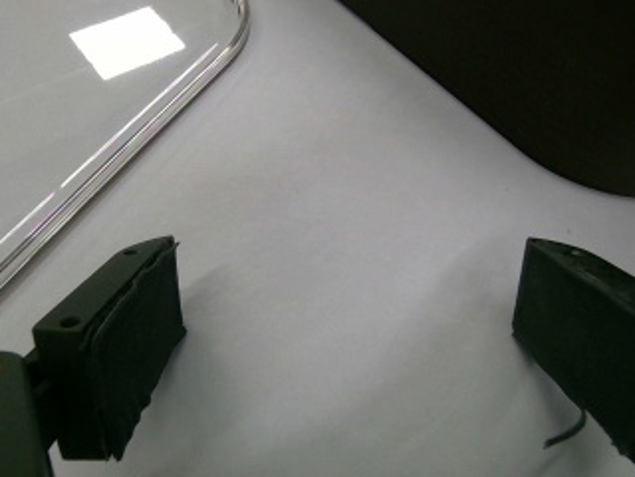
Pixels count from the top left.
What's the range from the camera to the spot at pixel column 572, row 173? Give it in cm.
12.1 centimeters

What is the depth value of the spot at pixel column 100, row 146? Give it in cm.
12.9 centimeters

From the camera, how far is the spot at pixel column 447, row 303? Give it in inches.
4.2 inches

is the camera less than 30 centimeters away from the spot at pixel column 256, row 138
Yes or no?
Yes

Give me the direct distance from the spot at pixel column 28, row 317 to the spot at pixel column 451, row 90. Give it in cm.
13.6 centimeters

